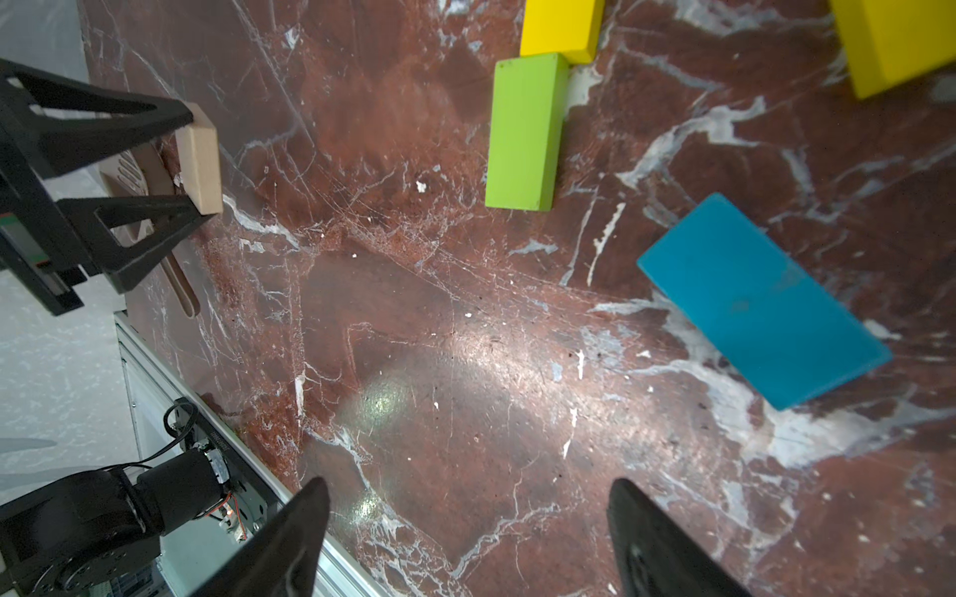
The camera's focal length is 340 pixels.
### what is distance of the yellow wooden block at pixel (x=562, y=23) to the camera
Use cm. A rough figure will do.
11 cm or so.

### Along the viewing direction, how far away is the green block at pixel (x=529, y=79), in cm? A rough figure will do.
Its depth is about 12 cm.

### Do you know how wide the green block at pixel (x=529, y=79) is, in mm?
It measures about 27 mm.

